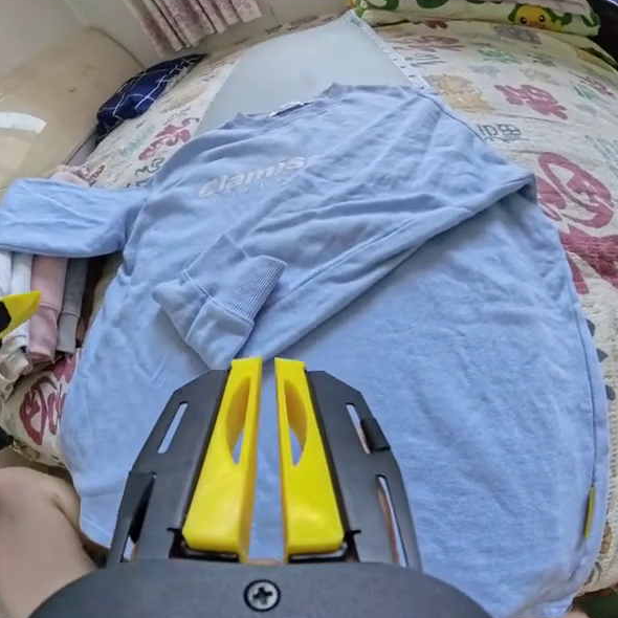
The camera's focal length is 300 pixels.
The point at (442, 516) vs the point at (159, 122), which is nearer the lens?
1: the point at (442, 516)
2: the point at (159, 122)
1
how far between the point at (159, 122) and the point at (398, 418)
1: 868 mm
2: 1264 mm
2
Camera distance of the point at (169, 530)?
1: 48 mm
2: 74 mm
1
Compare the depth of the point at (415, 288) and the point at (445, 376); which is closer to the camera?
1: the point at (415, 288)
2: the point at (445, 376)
2
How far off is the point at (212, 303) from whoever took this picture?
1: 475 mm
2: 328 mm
2
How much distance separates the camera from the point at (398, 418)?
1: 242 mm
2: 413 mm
1
